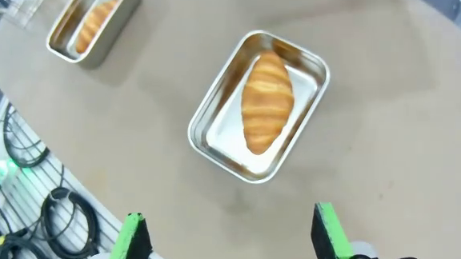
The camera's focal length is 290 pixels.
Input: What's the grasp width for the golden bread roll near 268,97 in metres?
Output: 0.069 m
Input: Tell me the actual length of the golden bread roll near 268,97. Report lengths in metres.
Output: 0.125 m
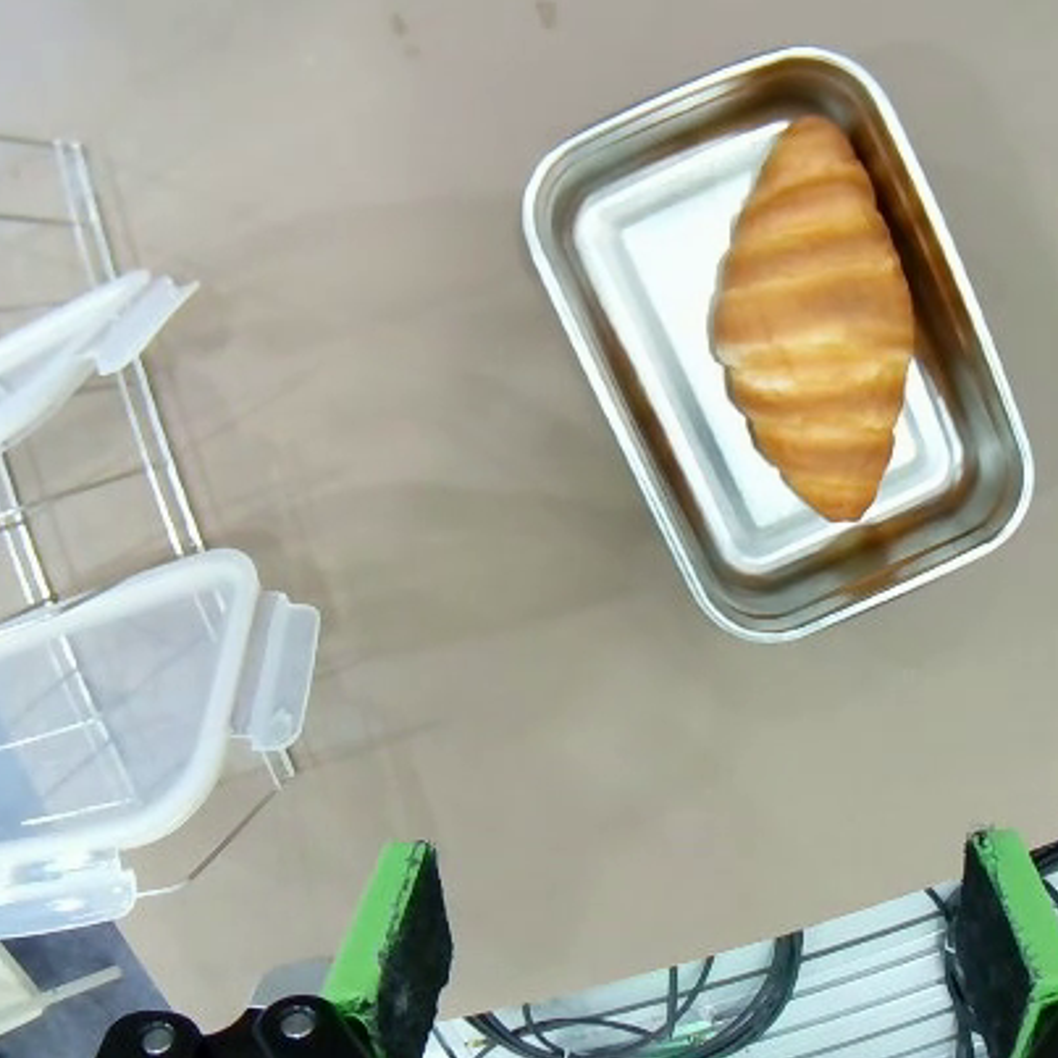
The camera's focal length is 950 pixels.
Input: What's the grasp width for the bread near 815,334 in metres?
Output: 0.068 m
